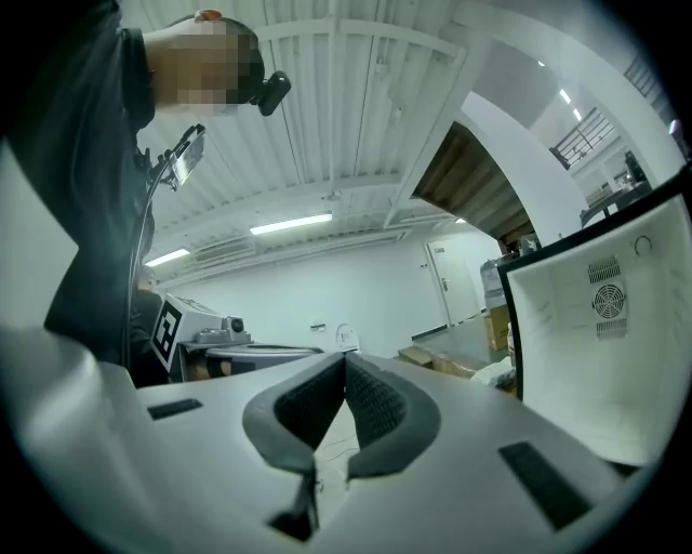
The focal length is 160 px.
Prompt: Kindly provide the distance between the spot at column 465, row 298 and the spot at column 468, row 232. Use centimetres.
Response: 191 centimetres.

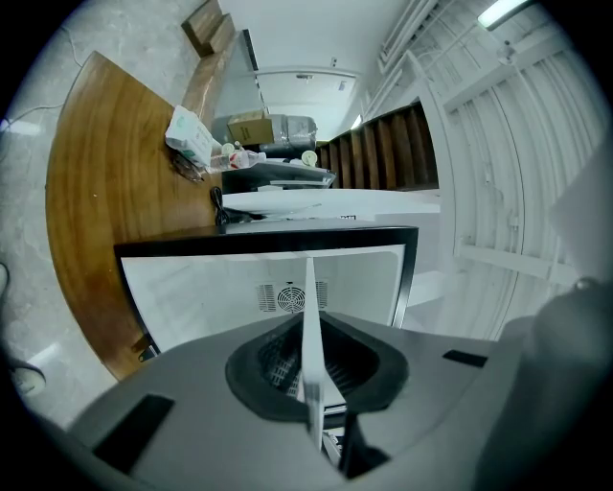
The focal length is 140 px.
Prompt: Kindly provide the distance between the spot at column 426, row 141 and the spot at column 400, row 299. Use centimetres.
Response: 235 centimetres.

